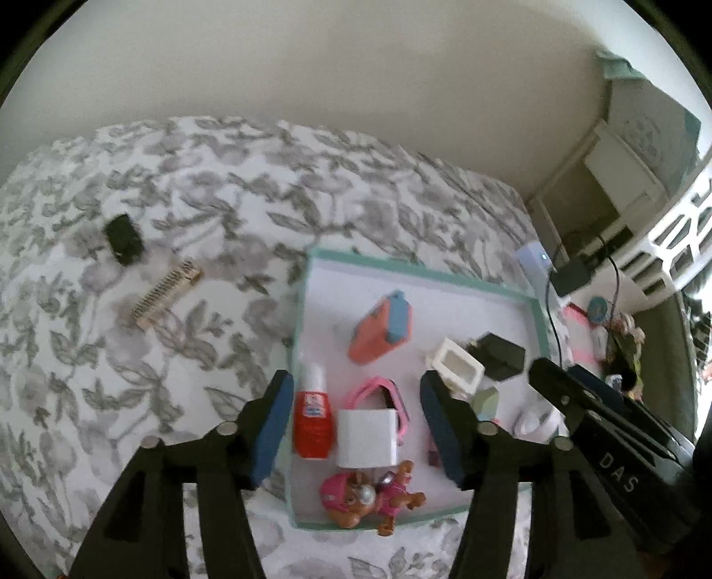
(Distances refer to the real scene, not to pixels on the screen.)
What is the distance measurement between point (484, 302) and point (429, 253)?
90 millimetres

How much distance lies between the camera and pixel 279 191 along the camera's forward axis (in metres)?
0.28

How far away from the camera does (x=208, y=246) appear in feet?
0.80

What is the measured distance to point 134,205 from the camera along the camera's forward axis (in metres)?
0.23

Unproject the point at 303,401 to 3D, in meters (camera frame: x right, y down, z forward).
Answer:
(-0.039, 0.071, 0.193)

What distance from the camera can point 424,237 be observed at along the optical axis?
0.33m

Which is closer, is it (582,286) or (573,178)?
(582,286)

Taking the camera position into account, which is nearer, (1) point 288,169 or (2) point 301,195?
(2) point 301,195

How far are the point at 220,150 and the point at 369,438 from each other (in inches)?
15.35

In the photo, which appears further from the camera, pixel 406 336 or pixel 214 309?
pixel 214 309

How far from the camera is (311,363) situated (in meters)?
0.22

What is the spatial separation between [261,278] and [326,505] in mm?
202

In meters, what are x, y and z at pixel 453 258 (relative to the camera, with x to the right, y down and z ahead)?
(0.123, -0.060, 0.327)

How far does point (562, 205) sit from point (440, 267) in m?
0.50

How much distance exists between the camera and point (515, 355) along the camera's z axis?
0.24 m

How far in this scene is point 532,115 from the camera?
0.35m

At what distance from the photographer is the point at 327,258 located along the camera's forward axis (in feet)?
0.82
